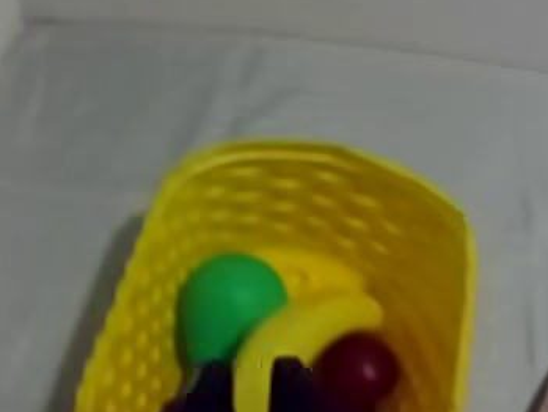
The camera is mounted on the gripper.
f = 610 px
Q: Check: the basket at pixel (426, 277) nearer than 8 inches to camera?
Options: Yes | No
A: No
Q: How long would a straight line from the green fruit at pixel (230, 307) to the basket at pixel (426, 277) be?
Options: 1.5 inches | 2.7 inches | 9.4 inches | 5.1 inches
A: 5.1 inches
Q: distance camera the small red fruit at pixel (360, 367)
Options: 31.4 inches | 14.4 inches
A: 14.4 inches
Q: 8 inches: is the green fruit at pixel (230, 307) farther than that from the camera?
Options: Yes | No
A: Yes
